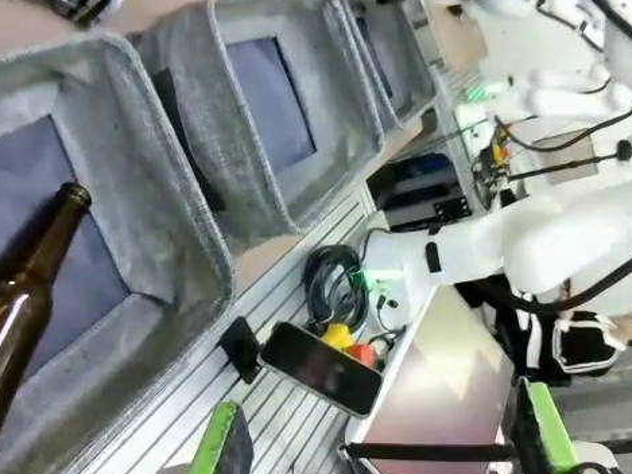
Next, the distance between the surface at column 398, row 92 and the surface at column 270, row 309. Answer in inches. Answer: 18.8 inches
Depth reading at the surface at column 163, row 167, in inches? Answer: 13.4 inches
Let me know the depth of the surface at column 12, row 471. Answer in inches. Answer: 9.6 inches
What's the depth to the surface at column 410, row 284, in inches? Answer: 35.9 inches
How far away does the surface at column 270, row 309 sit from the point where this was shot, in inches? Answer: 28.9 inches
